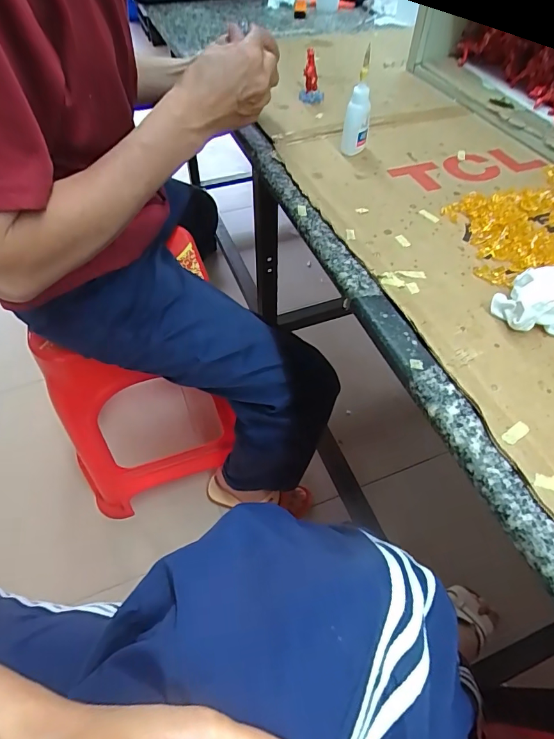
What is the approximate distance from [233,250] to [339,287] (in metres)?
1.244

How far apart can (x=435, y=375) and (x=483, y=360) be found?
35mm

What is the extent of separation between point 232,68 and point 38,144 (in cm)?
17.5

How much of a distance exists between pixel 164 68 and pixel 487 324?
0.528m

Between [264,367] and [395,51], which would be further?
[395,51]

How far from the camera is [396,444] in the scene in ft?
3.526

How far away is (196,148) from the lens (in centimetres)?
38.6

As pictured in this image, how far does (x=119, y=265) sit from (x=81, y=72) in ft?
0.701

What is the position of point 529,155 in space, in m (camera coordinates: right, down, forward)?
(0.280, -0.238, 0.465)

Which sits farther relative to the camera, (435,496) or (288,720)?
(435,496)

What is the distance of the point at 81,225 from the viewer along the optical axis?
1.184 ft

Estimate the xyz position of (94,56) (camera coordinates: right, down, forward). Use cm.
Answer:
(-19.5, -33.6, 44.9)

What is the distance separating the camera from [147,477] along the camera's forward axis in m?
0.875

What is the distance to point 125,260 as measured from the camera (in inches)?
21.29

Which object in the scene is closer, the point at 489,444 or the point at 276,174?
the point at 489,444

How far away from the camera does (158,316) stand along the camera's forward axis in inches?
21.18

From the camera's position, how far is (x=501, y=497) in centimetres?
24.2

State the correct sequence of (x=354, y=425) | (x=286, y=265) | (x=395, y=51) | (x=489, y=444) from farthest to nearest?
(x=286, y=265) → (x=354, y=425) → (x=395, y=51) → (x=489, y=444)

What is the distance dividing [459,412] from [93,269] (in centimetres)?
41.8

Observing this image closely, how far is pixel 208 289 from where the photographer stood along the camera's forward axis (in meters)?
0.627

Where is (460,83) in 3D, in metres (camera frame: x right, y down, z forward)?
(0.263, -0.410, 0.602)

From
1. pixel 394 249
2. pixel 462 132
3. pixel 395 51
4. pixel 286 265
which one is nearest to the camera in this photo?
pixel 394 249

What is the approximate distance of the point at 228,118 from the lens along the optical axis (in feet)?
1.266
